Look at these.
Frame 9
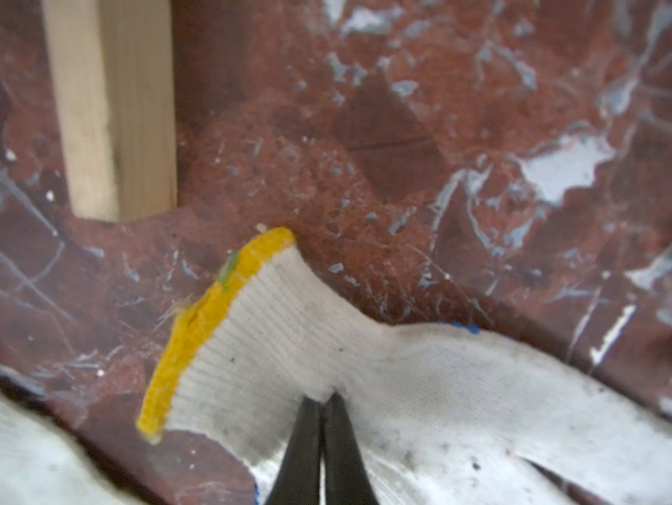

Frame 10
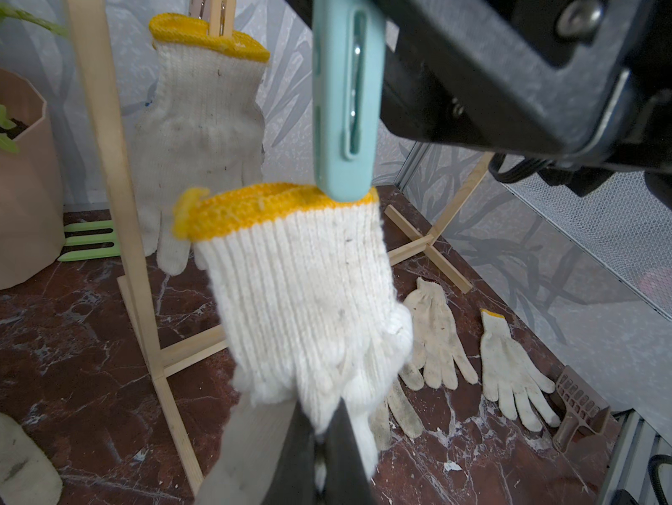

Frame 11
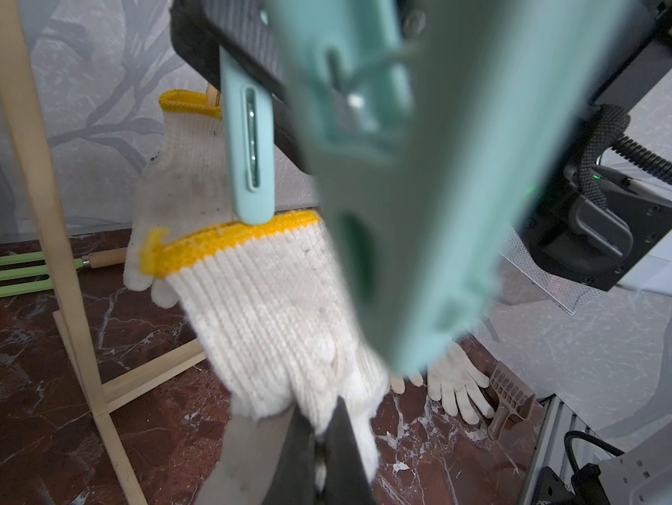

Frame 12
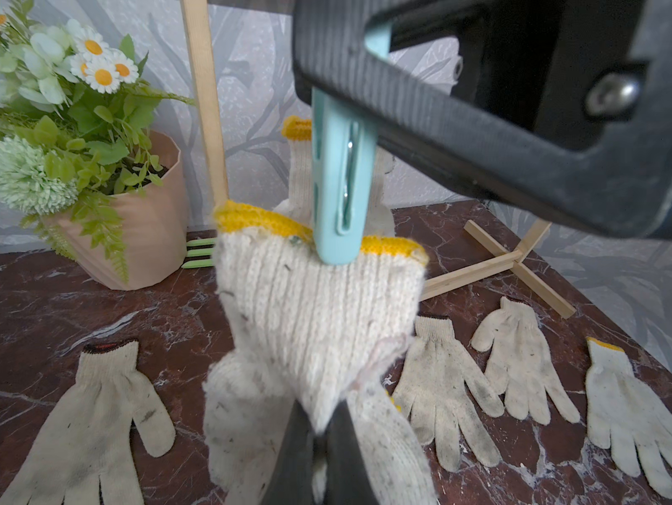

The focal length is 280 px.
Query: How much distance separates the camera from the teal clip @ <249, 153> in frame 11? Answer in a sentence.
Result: The camera is separated from the teal clip @ <249, 153> in frame 11 by 86 millimetres.
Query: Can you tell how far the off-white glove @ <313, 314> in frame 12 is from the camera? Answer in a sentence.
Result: The depth of the off-white glove @ <313, 314> in frame 12 is 85 millimetres.
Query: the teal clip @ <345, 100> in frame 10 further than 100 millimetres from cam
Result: No.
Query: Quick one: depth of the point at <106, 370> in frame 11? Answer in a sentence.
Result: The estimated depth of the point at <106, 370> in frame 11 from the camera is 341 millimetres.
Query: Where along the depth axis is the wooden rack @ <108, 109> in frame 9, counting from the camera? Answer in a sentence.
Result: The wooden rack @ <108, 109> in frame 9 lies at roughly 58 millimetres from the camera.
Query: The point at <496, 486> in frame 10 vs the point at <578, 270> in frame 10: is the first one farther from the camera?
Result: No.
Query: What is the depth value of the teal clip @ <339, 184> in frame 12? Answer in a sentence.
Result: Looking through the camera, the teal clip @ <339, 184> in frame 12 is about 76 millimetres away.
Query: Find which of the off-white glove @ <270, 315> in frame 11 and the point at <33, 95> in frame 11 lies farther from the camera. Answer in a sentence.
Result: Out of the off-white glove @ <270, 315> in frame 11 and the point at <33, 95> in frame 11, the one further from the camera is the point at <33, 95> in frame 11.
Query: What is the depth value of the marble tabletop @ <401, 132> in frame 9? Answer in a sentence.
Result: The marble tabletop @ <401, 132> in frame 9 sits 77 millimetres from the camera.
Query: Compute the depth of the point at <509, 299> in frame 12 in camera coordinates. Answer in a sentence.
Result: The camera is separated from the point at <509, 299> in frame 12 by 585 millimetres.
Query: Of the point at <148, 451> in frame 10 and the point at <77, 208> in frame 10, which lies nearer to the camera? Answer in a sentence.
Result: Of the point at <148, 451> in frame 10 and the point at <77, 208> in frame 10, the shallower in depth is the point at <148, 451> in frame 10.
